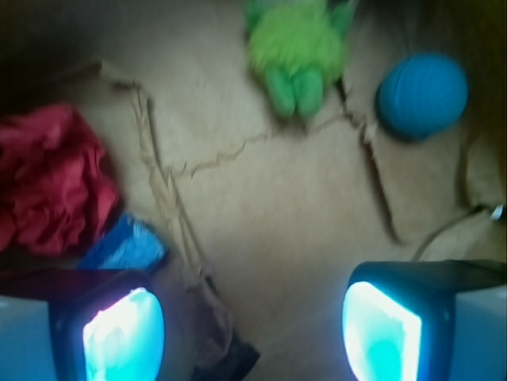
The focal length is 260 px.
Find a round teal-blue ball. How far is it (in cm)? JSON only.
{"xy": [421, 94], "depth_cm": 11.9}
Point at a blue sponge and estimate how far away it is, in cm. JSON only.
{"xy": [128, 246], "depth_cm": 9.4}
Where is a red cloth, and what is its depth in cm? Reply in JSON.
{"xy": [48, 186], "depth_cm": 8.4}
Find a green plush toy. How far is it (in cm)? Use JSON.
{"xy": [298, 51], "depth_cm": 10.8}
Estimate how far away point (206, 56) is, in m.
0.127
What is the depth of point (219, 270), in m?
0.127
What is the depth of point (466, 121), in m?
0.143
